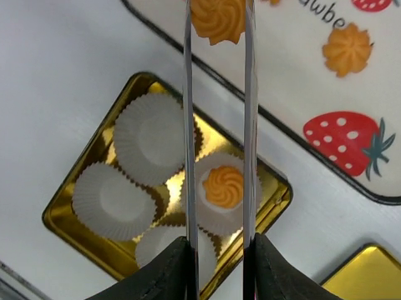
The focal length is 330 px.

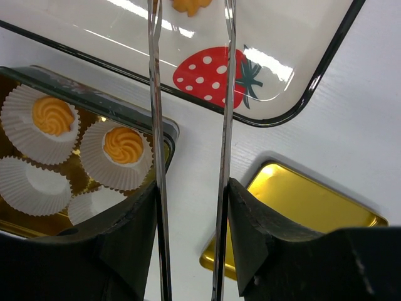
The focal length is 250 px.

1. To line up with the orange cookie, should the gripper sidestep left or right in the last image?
left
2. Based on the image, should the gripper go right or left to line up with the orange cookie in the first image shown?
right
